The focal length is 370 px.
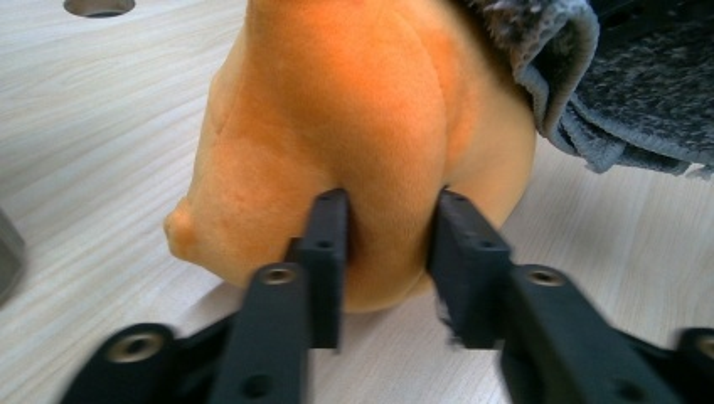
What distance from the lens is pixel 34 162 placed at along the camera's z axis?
18.3 centimetres

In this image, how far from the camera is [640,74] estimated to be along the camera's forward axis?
127mm

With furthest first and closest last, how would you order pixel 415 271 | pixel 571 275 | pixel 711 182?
1. pixel 711 182
2. pixel 571 275
3. pixel 415 271

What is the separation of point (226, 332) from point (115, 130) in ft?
0.620

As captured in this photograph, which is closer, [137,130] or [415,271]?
[415,271]

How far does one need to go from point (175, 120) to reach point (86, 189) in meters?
0.063

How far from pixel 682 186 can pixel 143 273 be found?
33.2cm

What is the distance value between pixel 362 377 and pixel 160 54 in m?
0.253

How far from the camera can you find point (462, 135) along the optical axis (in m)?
0.108

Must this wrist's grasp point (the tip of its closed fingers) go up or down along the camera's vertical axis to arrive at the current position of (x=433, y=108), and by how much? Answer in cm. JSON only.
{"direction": "up", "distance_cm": 3.0}

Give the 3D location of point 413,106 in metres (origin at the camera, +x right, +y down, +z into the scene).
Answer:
(0.013, -0.022, 0.085)

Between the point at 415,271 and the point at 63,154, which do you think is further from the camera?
the point at 63,154

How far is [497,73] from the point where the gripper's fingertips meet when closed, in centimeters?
6.5

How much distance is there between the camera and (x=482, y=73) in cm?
11.7

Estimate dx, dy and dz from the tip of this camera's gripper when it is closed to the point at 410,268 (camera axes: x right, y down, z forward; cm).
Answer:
(0.5, 1.0, -1.5)

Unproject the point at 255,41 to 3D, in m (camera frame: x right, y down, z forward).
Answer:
(-0.025, -0.039, 0.088)

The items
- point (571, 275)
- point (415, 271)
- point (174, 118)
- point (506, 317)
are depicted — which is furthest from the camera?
point (174, 118)

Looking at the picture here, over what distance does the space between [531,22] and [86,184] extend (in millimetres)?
203

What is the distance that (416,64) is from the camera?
0.094 metres

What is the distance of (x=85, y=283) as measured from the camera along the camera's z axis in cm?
14.8

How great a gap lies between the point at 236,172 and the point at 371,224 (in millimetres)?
40

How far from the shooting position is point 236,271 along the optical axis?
0.355ft

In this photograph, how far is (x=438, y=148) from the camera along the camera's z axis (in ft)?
0.295

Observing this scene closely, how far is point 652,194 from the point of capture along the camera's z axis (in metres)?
0.240

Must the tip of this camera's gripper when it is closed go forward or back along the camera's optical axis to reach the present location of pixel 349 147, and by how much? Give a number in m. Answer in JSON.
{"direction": "back", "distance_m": 0.024}

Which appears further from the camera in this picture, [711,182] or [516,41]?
[711,182]

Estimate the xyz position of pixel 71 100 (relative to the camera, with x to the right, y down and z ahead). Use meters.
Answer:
(-0.170, -0.061, 0.216)
